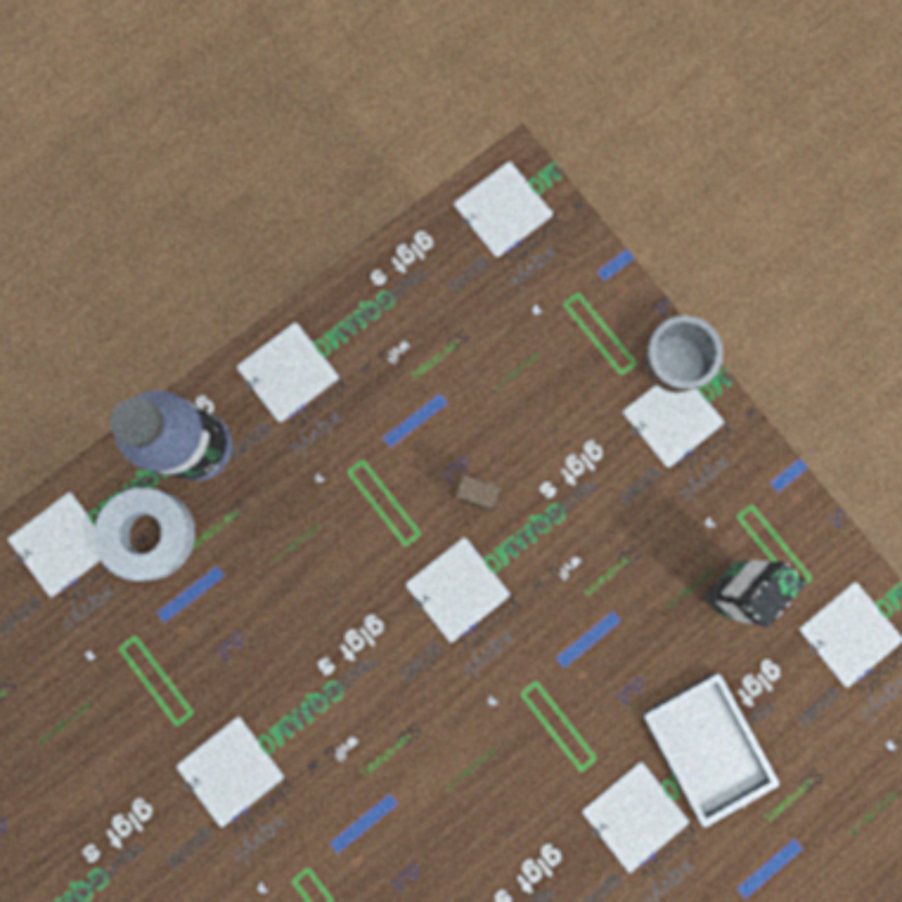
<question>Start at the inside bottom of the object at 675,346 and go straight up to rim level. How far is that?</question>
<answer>37 mm</answer>
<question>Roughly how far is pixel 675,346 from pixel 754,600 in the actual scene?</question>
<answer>231 mm</answer>
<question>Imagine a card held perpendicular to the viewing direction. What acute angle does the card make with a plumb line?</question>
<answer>83 degrees</answer>
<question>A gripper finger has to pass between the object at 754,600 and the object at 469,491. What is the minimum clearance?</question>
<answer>172 mm</answer>
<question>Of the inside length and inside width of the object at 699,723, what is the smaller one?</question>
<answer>56 mm</answer>
